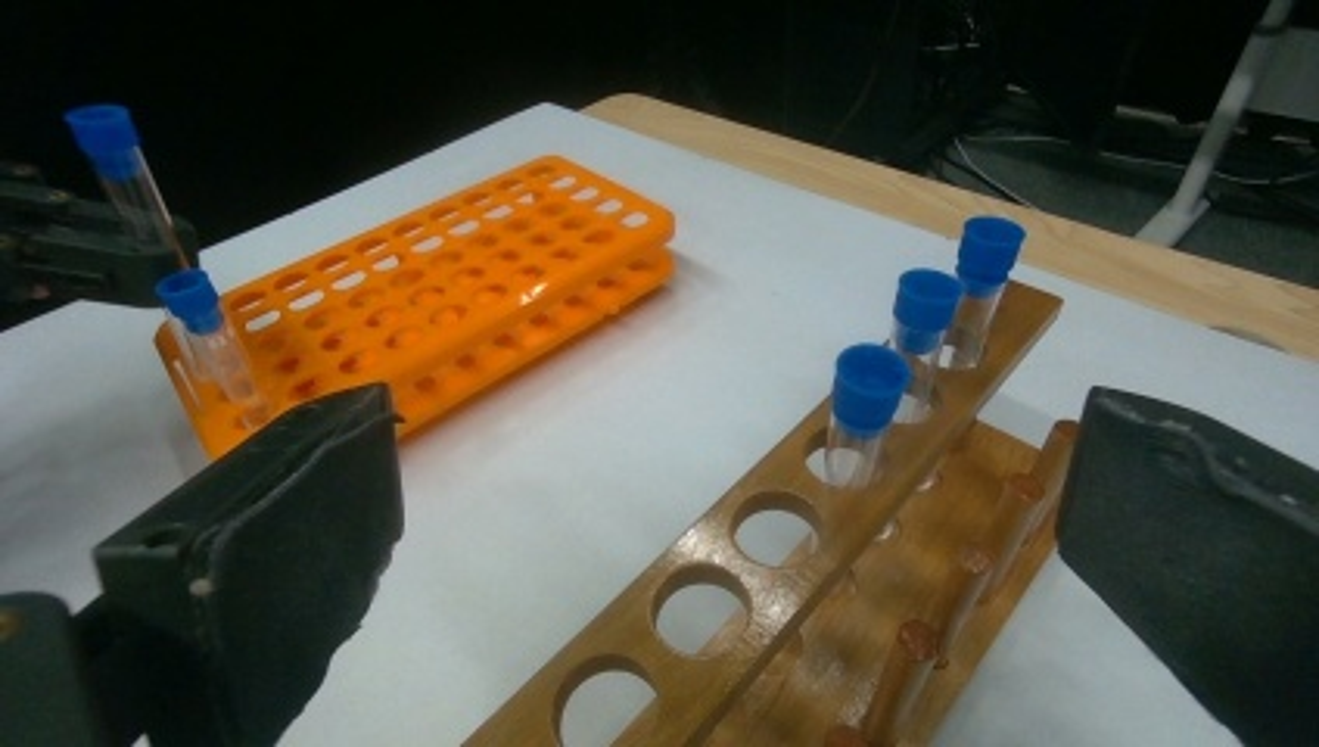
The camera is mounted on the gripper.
Depth to the blue-capped test tube at column 990, row 234, please.
188 millimeters.
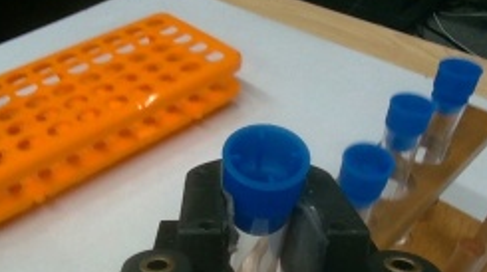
Depth to the blue-capped tube at column 460, row 72, please.
170 millimeters.
